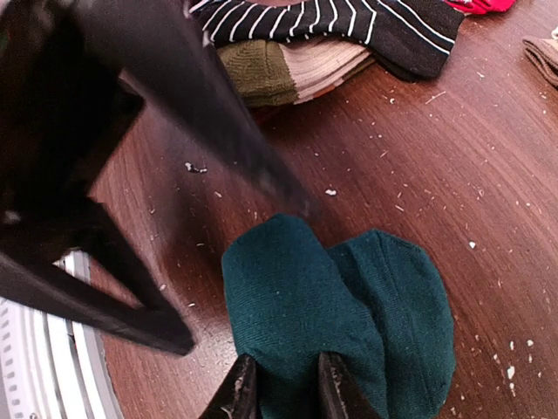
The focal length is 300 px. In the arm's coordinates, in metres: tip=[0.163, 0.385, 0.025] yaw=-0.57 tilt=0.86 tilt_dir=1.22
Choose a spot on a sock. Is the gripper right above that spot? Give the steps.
Sock: pixel (413, 32)
Where the gripper would land: (287, 366)
Gap right in the image ≈ 0.085 m
Gap up in the image ≈ 0.173 m
Image right, in the arm's axes = (cos(yaw), sin(yaw)) = (cos(-0.57), sin(-0.57)) = (0.842, -0.540)
Image up, in the arm's axes = (-sin(yaw), cos(yaw)) = (0.540, 0.842)
Move = gap right × image right + gap up × image up = 0.085 × (0.842, -0.540) + 0.173 × (0.540, 0.842) = (0.165, 0.100) m
Target = tip + move = (0.163, 0.385) + (0.165, 0.100) = (0.328, 0.485) m
Distance to move = √(0.165² + 0.100²) = 0.193 m
Lined up (within 0.02 m)? 0.193 ≥ 0.02, so no
